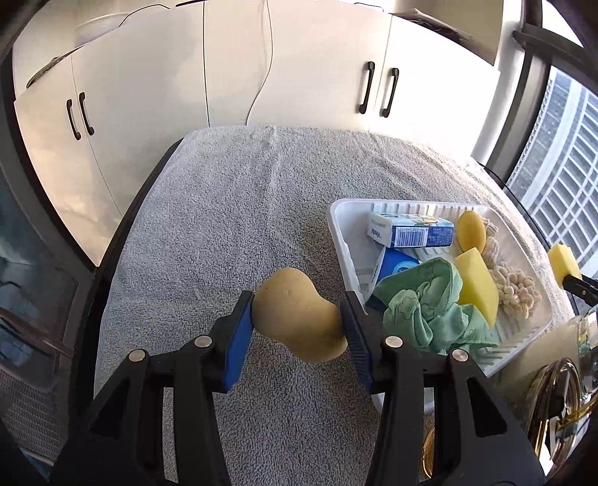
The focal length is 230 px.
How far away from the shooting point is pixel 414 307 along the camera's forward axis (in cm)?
11.1

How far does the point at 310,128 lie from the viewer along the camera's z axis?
0.409 meters

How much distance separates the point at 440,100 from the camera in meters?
0.423

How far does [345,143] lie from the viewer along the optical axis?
0.376 meters

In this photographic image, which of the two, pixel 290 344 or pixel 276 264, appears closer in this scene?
pixel 290 344

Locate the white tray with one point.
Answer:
(342, 221)

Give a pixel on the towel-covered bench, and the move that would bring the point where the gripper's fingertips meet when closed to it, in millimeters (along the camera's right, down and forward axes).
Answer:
[224,224], offset (-73, -50, 97)

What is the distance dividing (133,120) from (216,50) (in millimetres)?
263

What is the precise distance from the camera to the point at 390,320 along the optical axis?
12.3 cm

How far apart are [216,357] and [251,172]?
0.260m

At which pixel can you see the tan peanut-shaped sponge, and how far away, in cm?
[299,316], 9.9 cm

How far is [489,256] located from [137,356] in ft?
1.022

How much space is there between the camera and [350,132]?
1.355ft

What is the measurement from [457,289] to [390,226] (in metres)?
0.081

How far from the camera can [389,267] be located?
172 mm

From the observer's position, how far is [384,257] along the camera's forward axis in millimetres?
179

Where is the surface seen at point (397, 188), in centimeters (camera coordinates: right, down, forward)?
(14.0, -7.1, 29.5)

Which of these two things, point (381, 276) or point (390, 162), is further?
point (390, 162)

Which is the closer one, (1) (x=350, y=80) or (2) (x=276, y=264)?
(2) (x=276, y=264)

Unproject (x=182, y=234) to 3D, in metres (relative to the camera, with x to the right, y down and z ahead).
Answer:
(-0.115, -0.005, 0.215)
